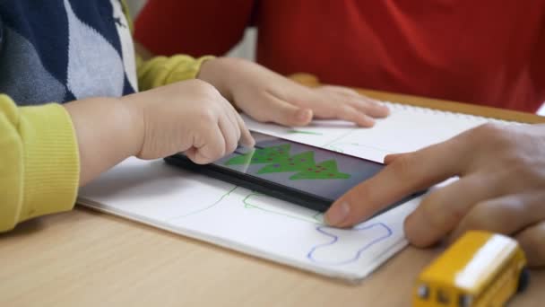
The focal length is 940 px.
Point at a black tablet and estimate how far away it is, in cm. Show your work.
Position in the image: (289, 171)
Edges: (165, 159), (419, 193)
Size in pixels = sqrt((419 - 165)^2 + (193 - 159)^2) = 256 px
Physical size ≈ 15.5 cm
Depth = focal length * physical size / size in pixels = 940 * 15.5 / 256 = 56.9 cm
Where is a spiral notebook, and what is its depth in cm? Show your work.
Position in the image: (272, 214)
Edges: (82, 203), (519, 124)
Size in pixels = sqrt((519 - 82)^2 + (203 - 124)^2) = 444 px
Physical size ≈ 25.2 cm
Depth = focal length * physical size / size in pixels = 940 * 25.2 / 444 = 53.4 cm
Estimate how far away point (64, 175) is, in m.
0.53
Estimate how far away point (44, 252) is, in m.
0.49
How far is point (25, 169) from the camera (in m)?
0.51
